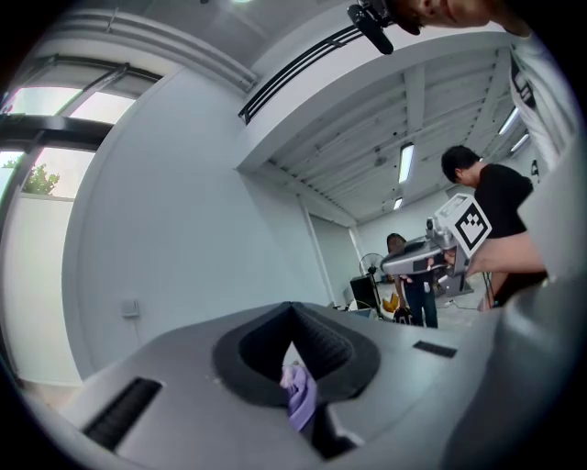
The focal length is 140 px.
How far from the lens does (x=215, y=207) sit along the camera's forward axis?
948 mm

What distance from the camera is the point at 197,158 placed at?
931mm

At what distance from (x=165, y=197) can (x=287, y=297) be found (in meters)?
1.221

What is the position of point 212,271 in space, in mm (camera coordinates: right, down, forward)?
(-498, 227, 784)

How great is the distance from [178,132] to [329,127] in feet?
4.957

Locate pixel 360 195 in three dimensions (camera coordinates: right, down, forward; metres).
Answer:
(1.696, -0.984, 3.118)

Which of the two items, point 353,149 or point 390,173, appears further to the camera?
point 390,173

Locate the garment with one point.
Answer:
(298, 394)

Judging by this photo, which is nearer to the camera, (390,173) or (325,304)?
(325,304)

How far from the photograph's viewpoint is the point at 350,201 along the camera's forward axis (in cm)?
339.1

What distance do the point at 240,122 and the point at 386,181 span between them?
311.6 centimetres

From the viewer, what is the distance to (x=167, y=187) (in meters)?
0.692

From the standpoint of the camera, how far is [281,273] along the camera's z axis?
1.253m

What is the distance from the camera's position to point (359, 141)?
1.543 meters

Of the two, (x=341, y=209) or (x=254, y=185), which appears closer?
(x=254, y=185)

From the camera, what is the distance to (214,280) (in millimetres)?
774

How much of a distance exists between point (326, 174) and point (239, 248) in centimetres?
187.6

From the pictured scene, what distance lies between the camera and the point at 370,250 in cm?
468.2
